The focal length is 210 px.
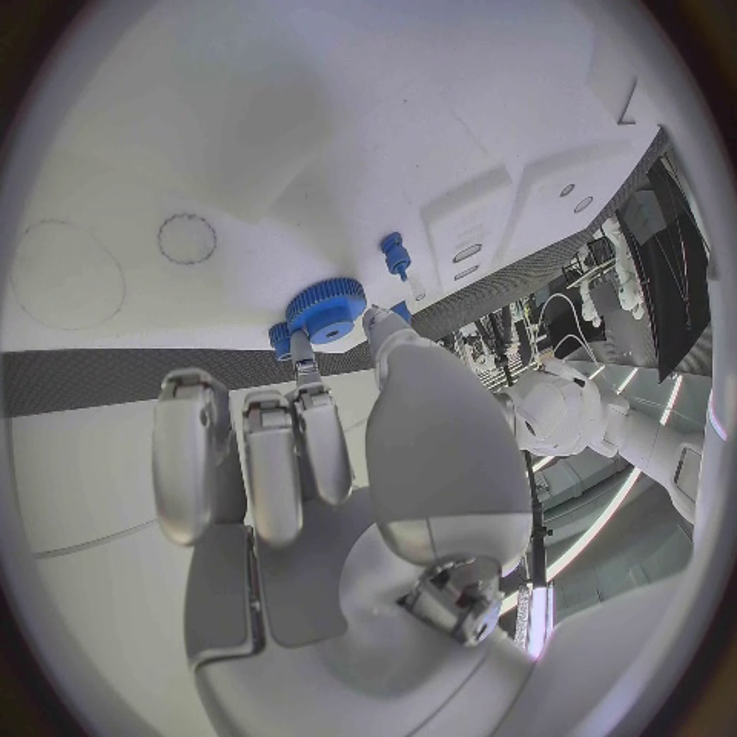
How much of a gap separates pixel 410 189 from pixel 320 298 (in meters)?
0.071

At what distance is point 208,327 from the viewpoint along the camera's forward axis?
4.48 inches

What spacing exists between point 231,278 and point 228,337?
64 millimetres

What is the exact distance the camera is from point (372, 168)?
0.209ft

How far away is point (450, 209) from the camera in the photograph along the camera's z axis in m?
0.095

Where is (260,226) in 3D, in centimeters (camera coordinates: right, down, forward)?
(-4.0, -4.5, 6.9)

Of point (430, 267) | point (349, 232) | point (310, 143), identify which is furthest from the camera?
point (430, 267)

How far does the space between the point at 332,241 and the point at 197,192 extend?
6.4cm

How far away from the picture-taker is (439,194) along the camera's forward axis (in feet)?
0.275

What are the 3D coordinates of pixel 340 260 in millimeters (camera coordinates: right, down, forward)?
(-12, -50, 112)

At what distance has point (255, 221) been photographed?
0.217 ft

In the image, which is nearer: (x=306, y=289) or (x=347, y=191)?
(x=347, y=191)

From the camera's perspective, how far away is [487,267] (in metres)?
0.185

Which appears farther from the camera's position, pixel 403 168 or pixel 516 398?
pixel 516 398

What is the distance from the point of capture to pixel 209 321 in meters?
0.109

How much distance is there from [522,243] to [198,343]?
28.5 centimetres

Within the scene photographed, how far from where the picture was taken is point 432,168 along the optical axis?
0.069m

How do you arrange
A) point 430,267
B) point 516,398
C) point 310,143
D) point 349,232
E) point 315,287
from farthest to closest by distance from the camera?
point 516,398 → point 430,267 → point 315,287 → point 349,232 → point 310,143

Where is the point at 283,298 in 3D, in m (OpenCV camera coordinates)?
(-0.050, -0.036, 0.124)

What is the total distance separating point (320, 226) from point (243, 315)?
7.3 centimetres

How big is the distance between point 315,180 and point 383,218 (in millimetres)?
41

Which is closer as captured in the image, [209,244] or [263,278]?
[209,244]

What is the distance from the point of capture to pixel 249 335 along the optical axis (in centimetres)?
14.9
